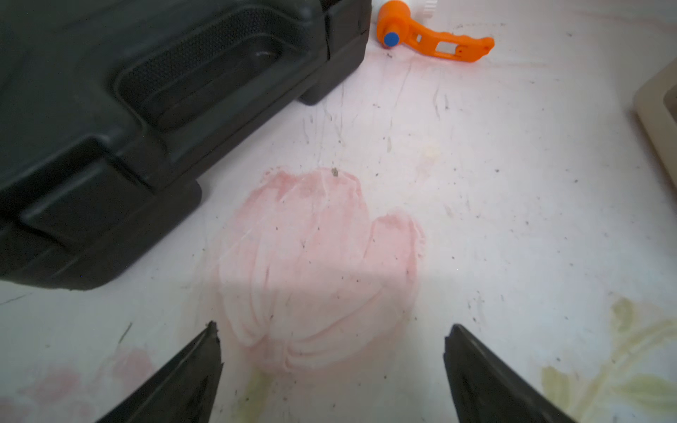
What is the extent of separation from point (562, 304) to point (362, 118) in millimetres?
154

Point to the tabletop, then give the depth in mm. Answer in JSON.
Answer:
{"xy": [513, 219], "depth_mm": 142}

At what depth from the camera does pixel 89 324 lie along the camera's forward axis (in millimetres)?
112

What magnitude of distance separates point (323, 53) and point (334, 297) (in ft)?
0.435

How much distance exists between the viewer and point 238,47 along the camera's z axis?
141mm

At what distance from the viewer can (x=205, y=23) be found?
0.123m

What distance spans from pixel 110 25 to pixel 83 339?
13.7 centimetres

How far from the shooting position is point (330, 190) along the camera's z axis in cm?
14.8

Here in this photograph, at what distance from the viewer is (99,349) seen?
10.8cm

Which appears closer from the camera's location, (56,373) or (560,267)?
(56,373)

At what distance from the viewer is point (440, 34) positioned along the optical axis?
0.637ft

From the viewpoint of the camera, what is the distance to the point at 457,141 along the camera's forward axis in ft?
0.552

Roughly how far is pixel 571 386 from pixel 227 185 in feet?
0.648

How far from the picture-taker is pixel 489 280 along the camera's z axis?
0.126 meters

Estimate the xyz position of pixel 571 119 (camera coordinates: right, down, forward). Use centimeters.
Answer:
(18.1, -6.2, 18.1)

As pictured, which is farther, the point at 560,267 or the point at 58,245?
the point at 560,267

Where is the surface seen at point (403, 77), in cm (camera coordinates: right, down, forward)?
(5.8, -10.0, 19.8)

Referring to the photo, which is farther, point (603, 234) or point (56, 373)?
point (603, 234)
